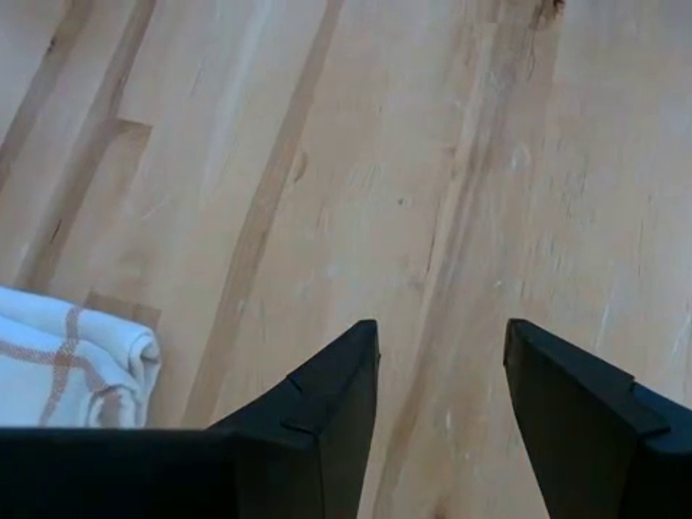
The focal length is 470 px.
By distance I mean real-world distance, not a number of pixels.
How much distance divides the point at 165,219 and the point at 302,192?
77mm

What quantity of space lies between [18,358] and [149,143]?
13.1 centimetres

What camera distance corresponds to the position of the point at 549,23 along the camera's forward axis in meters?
0.268

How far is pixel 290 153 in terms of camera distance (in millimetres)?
268

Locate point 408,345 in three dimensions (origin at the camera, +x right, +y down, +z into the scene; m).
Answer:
(0.032, 0.043, 0.232)

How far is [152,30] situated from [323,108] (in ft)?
0.410

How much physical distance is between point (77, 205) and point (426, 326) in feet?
0.679

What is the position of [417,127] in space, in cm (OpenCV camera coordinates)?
(4.1, -7.5, 26.2)

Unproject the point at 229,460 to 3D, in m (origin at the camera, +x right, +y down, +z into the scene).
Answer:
(-0.009, 0.016, 0.037)

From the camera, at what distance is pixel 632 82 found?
0.252 metres

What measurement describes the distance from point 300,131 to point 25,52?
187 millimetres

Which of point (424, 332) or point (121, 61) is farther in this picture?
point (121, 61)

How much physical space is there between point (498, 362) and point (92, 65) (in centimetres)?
29.6

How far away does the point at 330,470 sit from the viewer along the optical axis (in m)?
0.065

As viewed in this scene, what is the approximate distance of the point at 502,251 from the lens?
9.36 inches

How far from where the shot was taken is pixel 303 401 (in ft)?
0.224

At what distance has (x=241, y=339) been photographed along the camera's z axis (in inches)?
9.61

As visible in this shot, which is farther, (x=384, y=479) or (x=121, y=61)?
(x=121, y=61)

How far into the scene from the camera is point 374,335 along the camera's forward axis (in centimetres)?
9.9

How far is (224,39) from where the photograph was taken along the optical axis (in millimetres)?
293
